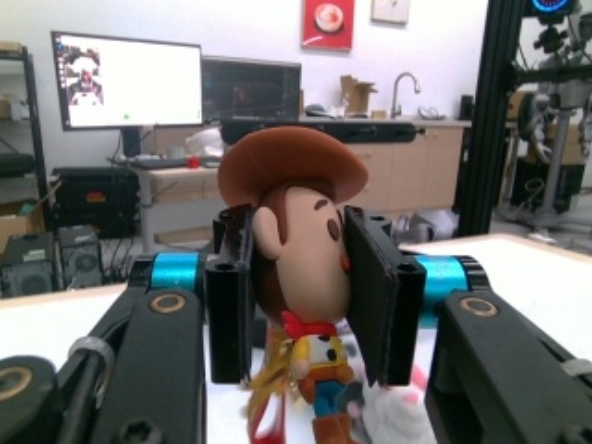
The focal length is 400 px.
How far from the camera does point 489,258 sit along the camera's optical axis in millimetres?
625

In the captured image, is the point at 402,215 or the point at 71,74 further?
the point at 402,215

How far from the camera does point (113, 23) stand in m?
2.650

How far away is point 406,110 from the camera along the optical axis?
3882mm

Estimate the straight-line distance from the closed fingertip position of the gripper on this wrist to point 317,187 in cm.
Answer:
2.0

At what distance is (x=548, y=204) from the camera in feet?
11.460

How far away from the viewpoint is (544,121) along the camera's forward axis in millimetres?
3438

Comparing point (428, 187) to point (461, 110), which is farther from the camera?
point (461, 110)

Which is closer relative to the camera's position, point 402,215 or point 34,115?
point 34,115

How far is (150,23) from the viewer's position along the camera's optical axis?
2760 mm

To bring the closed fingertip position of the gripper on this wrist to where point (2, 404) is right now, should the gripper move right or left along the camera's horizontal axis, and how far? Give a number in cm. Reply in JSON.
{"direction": "left", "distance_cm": 3.5}

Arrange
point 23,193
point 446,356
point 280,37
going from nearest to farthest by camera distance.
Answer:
1. point 446,356
2. point 23,193
3. point 280,37

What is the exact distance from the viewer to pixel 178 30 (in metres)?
2.858

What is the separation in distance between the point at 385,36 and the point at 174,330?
4011 mm

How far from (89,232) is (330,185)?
1835 millimetres

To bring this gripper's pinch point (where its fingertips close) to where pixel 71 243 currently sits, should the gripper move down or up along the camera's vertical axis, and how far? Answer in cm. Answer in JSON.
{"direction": "down", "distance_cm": 8.0}

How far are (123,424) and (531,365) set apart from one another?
5.4cm

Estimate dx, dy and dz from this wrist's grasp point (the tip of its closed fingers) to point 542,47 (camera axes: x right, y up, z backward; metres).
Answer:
(0.741, 0.535, -1.161)

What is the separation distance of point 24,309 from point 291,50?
3274 millimetres

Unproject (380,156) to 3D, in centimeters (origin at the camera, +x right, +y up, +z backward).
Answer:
(66.3, 52.5, -328.7)

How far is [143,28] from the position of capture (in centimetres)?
274.7

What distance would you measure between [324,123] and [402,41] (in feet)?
12.190

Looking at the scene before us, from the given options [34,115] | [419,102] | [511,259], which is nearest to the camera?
[511,259]

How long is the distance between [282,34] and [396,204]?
5.550 feet

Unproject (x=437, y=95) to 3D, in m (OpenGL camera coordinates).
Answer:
(1.357, 1.227, -4.015)

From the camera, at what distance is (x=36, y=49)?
2481 mm

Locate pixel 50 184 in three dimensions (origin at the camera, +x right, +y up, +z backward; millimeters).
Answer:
(-1622, 251, -2510)
